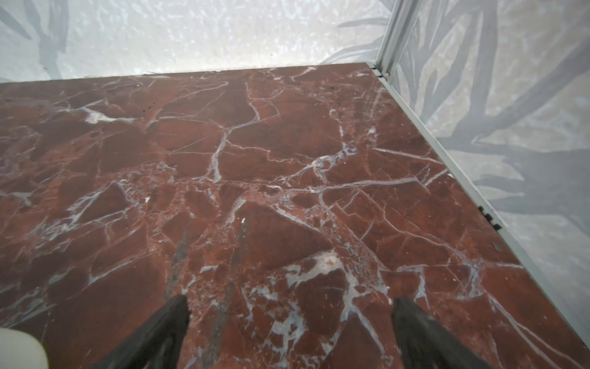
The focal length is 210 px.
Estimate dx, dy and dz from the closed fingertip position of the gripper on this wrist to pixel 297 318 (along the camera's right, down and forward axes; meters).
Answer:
(0.009, 0.044, 0.065)

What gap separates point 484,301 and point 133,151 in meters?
0.38

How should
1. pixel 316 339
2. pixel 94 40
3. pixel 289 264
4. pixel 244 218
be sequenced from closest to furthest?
1. pixel 316 339
2. pixel 289 264
3. pixel 244 218
4. pixel 94 40

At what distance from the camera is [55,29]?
0.32 metres

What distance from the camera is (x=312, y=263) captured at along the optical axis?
0.18m

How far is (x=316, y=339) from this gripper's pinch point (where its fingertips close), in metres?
0.08

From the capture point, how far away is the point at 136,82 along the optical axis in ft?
1.09

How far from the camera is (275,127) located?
0.28 m

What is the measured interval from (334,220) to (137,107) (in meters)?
0.31

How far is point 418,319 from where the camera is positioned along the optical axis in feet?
0.25

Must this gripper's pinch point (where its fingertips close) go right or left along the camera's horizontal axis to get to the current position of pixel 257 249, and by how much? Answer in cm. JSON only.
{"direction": "left", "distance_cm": 2.6}

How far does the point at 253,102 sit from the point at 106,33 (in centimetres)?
26.1

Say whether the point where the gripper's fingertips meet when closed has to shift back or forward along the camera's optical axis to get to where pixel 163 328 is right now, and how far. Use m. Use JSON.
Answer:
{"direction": "back", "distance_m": 0.019}

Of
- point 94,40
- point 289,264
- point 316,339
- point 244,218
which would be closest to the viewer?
point 316,339

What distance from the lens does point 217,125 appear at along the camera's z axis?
0.28 meters

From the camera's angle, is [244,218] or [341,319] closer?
[341,319]

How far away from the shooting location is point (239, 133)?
0.894ft

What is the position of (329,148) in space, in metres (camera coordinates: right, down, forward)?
(0.054, -0.045, 0.263)

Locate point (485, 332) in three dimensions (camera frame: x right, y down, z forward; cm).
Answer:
(15.2, 10.5, 15.9)

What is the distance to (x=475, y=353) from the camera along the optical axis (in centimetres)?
15.1

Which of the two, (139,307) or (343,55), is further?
(343,55)

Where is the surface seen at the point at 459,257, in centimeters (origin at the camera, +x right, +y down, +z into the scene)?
(15.8, 6.2, 19.0)

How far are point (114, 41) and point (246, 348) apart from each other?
0.46 meters

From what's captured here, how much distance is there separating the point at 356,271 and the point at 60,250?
0.853 feet

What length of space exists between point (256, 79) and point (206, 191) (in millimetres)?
216

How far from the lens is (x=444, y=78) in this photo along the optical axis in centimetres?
32.4

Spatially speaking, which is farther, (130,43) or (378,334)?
(130,43)
